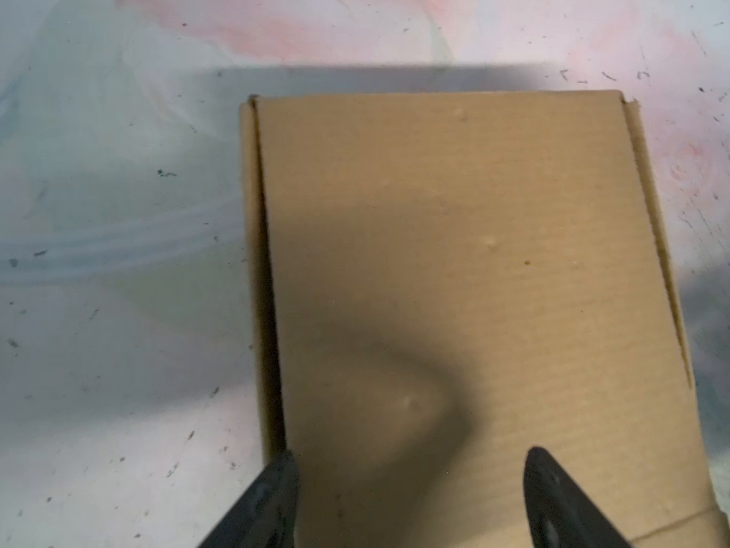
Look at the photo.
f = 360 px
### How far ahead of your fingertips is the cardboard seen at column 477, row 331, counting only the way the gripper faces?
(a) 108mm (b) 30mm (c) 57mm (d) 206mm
b

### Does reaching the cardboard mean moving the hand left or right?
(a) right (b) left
a

